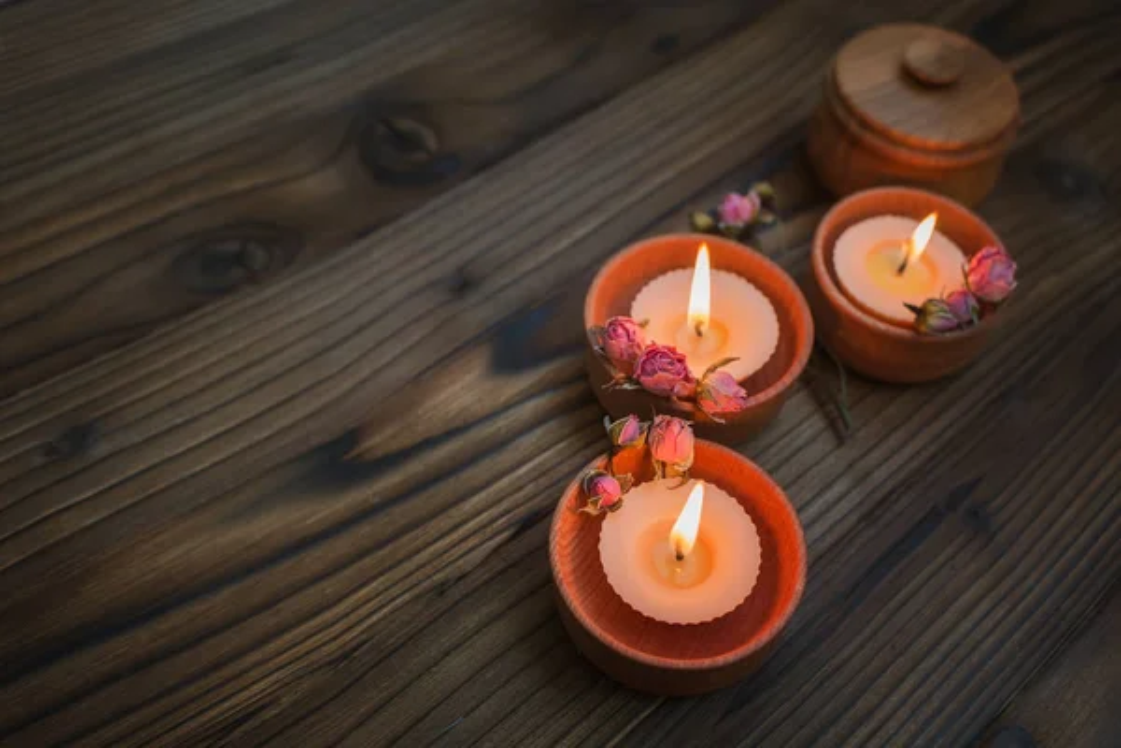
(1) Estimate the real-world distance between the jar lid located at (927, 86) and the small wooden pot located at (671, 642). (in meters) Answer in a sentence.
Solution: Taking depth into account, the jar lid located at (927, 86) and the small wooden pot located at (671, 642) are 0.190 metres apart.
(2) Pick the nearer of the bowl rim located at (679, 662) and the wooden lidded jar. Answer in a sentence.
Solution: Checking the bowl rim located at (679, 662) against the wooden lidded jar, the one with less depth is the bowl rim.
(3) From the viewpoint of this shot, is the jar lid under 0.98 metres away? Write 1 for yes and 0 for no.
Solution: 1
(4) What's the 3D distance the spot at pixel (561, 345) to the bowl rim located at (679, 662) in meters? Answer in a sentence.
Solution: Going straight from the spot at pixel (561, 345) to the bowl rim located at (679, 662) covers 0.117 metres.
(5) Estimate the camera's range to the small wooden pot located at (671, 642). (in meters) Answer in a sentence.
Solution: The small wooden pot located at (671, 642) is at a depth of 0.422 metres.
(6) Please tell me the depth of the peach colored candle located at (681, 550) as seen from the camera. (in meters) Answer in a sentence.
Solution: The peach colored candle located at (681, 550) has a depth from the camera of 0.425 metres.
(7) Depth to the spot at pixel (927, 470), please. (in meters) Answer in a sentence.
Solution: The depth of the spot at pixel (927, 470) is 0.465 metres.
